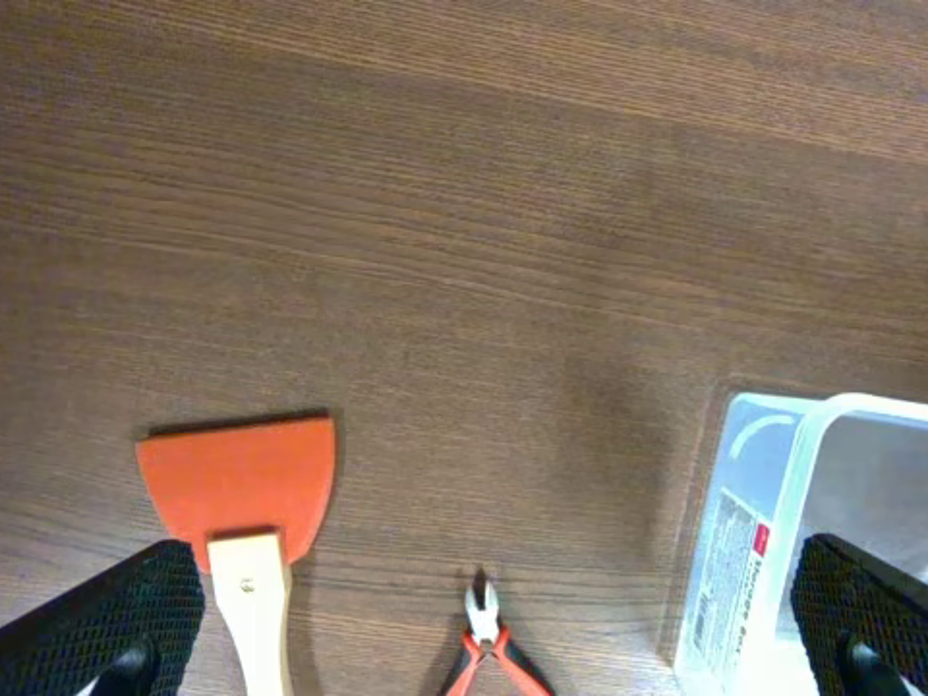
(1) depth from camera for the scraper @ (240, 474)
Solution: 316 mm
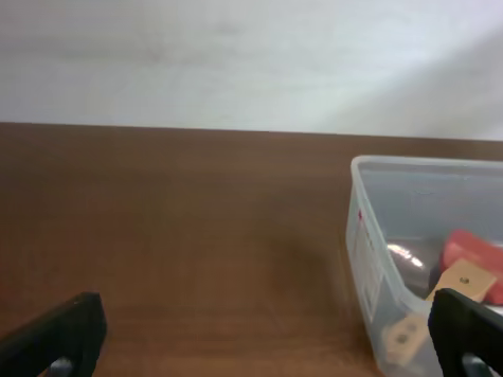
(2) depth from camera for the scraper @ (491, 265)
Solution: 324 mm
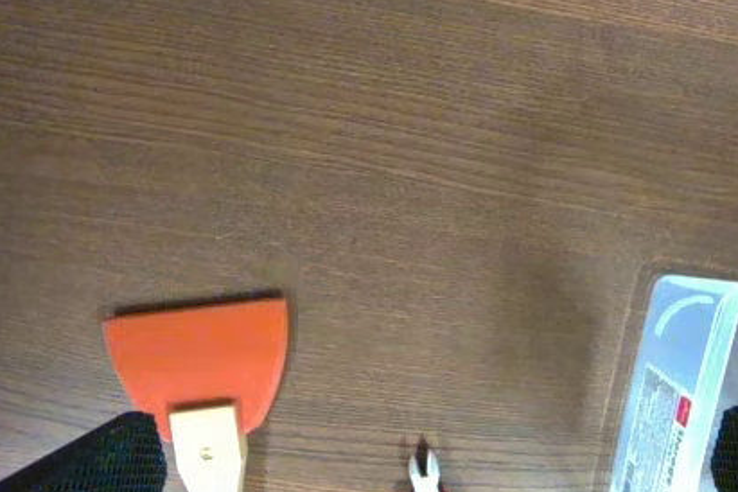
(3) depth from camera for the white label @ (658, 433)
Solution: 280 mm
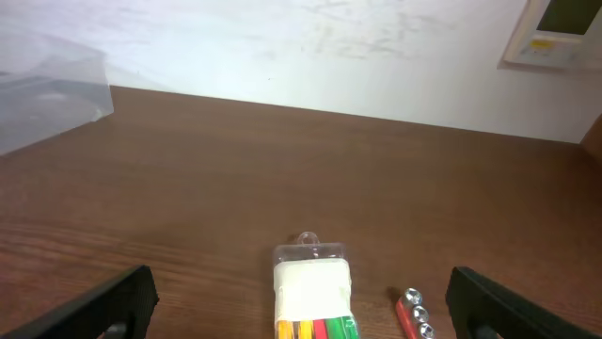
(4) depth from camera for the packet @ (312, 294)
Solution: 244 mm
